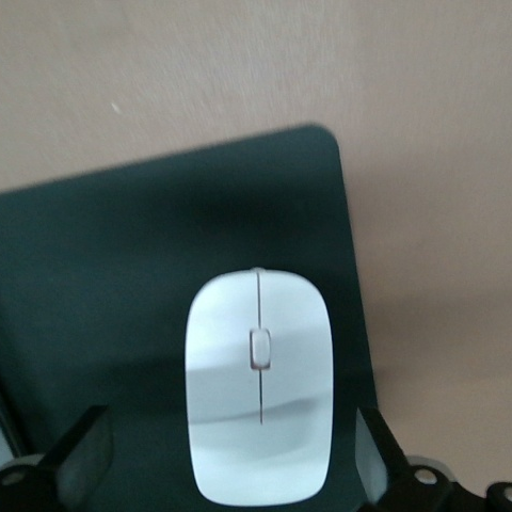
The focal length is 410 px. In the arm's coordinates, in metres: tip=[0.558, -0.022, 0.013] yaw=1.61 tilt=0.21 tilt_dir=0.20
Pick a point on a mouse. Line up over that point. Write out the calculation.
Mouse: at (258, 383)
Going straight down, the gripper lands at: (235, 414)
Offset right in the image ≈ 0.010 m
Offset up in the image ≈ 0.014 m
Image right, in the arm's axes = (cos(yaw), sin(yaw)) = (cos(1.61), sin(1.61)) = (-0.039, 0.999)
Image up, in the arm's axes = (-sin(yaw), cos(yaw)) = (-0.999, -0.039)
Move = offset right × image right + offset up × image up = 0.010 × (-0.039, 0.999) + 0.014 × (-0.999, -0.039) = (-0.014, 0.009) m
New position = tip + move = (0.558, -0.022) + (-0.014, 0.009) = (0.544, -0.013) m
Distance to move = √((-0.014)² + 0.009²) = 0.017 m
Already lined up (within 0.02 m)? 0.017 < 0.02, so yes
